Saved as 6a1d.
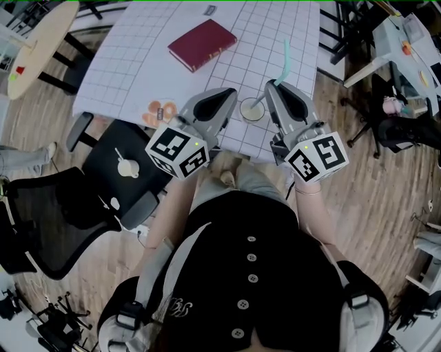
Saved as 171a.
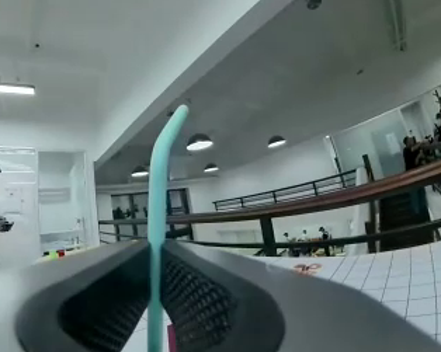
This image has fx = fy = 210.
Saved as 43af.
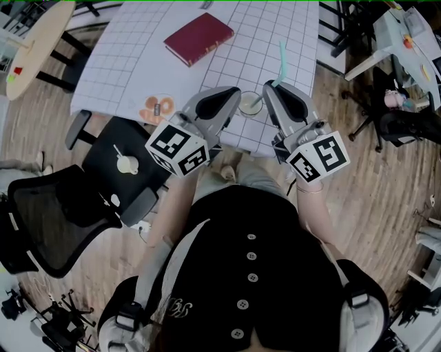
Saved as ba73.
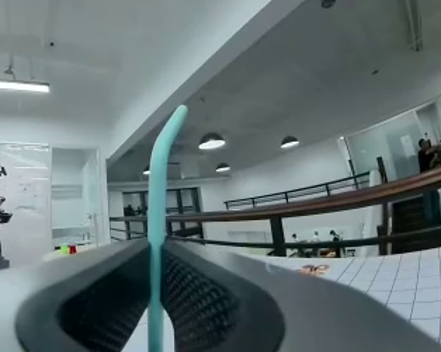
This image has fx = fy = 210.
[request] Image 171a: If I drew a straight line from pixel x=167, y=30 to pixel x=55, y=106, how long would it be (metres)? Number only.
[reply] 2.88
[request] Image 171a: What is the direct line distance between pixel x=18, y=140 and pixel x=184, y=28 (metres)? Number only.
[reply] 3.37
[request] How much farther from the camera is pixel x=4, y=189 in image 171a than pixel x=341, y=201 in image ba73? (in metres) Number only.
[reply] 1.33
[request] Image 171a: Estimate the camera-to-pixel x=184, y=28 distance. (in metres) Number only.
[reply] 1.57
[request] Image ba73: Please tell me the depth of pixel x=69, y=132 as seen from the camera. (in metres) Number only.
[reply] 3.18
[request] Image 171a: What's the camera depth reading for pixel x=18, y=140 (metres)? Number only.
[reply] 2.51
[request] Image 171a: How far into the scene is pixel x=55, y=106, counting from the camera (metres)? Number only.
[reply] 3.00
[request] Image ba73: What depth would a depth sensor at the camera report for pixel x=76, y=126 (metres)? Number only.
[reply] 3.27
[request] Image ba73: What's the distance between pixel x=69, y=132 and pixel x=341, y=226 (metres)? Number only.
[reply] 6.82
